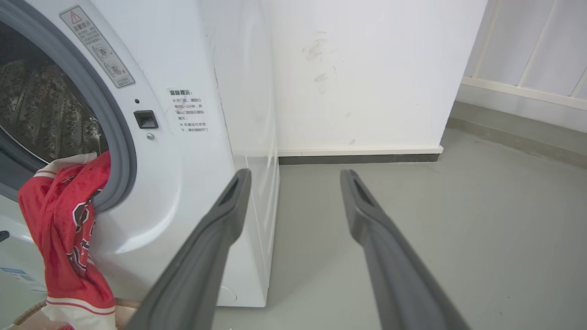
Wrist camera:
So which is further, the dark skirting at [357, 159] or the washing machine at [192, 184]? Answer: The farther one is the dark skirting.
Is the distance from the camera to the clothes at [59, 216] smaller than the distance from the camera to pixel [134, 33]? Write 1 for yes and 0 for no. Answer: 0
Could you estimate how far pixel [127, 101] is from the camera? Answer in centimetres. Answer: Pixel [127, 101] sits about 25.9 cm away.
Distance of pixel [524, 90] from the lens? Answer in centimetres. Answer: Depth: 112.5 cm.
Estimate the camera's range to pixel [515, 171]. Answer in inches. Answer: 35.8 in.
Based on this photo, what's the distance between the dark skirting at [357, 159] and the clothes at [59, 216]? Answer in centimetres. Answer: Somewhere around 93.0 cm.
